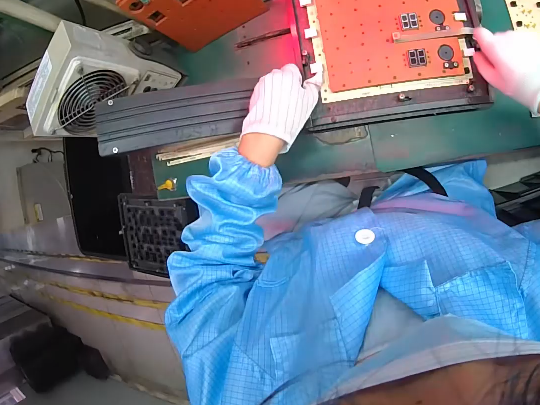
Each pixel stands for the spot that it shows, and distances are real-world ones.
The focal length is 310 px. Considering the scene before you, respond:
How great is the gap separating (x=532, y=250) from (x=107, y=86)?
54.5 cm

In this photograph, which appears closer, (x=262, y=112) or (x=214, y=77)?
(x=262, y=112)

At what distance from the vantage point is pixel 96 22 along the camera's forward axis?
40.1 centimetres

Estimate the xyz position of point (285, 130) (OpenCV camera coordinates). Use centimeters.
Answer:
(1.7, -8.3, 34.6)

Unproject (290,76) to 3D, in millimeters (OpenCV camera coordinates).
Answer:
(22, -151, 345)

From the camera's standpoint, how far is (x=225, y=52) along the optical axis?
0.488 metres

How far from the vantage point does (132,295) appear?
2.029 m

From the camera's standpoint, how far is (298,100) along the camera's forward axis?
0.353 meters

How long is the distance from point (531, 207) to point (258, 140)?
0.812m

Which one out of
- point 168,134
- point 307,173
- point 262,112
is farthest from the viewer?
point 307,173

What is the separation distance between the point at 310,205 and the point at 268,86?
0.283 meters

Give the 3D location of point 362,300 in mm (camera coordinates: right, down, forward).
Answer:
(70, 78, 224)

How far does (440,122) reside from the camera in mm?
371

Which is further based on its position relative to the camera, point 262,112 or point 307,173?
point 307,173

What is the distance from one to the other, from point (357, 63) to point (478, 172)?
0.340 m

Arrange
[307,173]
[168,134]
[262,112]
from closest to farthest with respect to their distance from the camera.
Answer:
[262,112] → [168,134] → [307,173]

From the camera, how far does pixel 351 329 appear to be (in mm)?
212

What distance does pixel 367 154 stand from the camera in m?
0.421

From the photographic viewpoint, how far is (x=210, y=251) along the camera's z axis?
13.68 inches

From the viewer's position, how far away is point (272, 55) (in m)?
0.449

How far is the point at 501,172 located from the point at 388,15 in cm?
99.7

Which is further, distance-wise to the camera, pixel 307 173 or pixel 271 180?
pixel 307 173

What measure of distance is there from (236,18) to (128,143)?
26.0 cm
